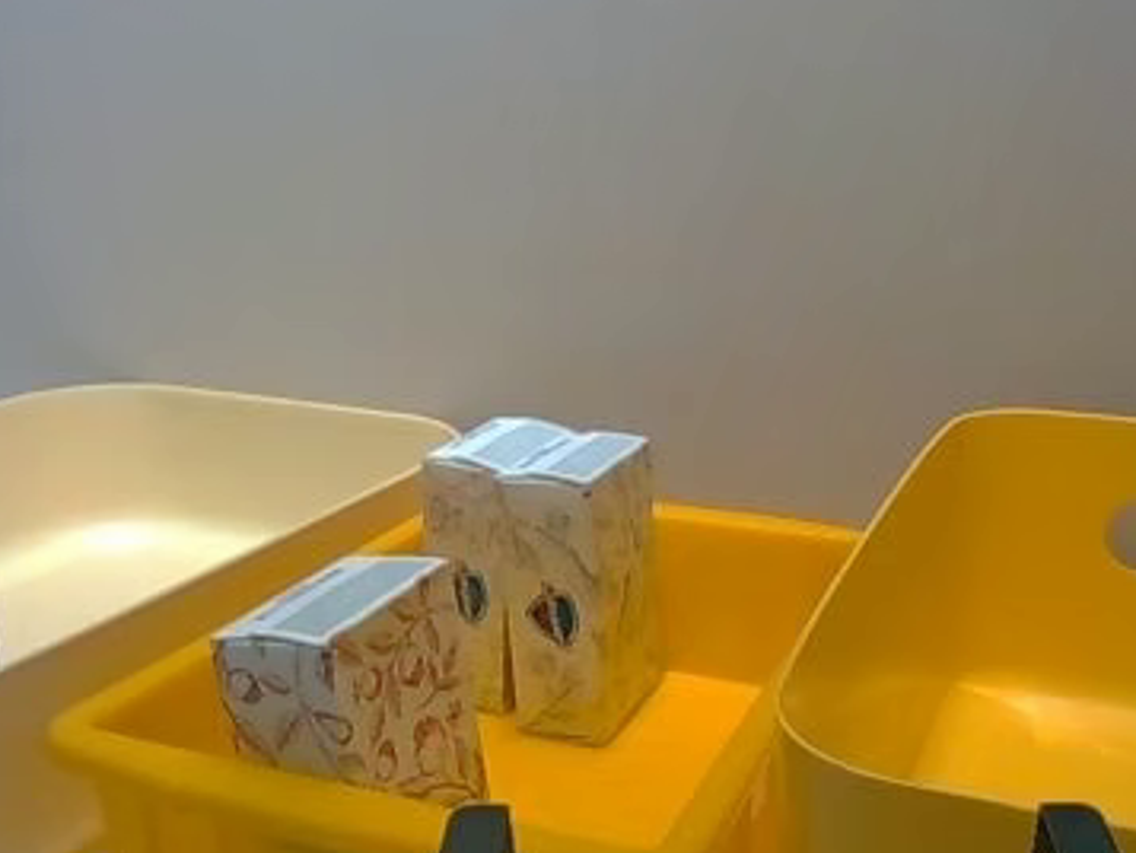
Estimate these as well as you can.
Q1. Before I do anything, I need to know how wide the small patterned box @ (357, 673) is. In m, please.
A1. Approximately 0.068 metres.

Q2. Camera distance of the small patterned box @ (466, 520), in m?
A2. Its depth is about 0.451 metres.

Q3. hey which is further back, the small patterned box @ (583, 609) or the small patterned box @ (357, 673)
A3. That would be the small patterned box @ (583, 609).

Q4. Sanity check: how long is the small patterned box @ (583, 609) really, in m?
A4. It comes to about 0.109 metres.

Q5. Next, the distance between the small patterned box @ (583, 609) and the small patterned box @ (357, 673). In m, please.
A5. About 0.135 metres, straight-line.

